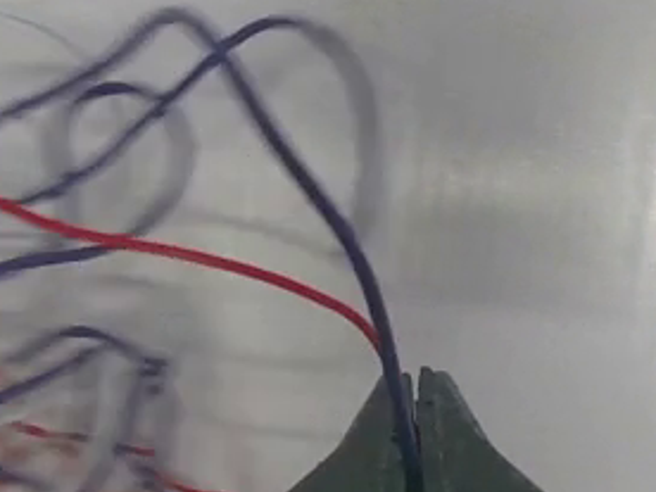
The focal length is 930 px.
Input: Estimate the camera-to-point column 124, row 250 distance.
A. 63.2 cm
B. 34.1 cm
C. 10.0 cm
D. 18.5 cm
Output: D
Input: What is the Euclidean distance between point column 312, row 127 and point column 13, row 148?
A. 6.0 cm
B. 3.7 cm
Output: A
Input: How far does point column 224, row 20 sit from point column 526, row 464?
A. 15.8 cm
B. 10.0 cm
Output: B
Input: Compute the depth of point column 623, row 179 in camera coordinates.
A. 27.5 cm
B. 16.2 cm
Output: B
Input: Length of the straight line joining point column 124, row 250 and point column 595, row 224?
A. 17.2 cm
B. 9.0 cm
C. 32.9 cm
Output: B
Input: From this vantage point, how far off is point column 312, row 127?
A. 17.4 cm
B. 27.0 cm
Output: A
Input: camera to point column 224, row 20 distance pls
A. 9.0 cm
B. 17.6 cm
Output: B
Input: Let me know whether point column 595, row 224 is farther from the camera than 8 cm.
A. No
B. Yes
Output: B
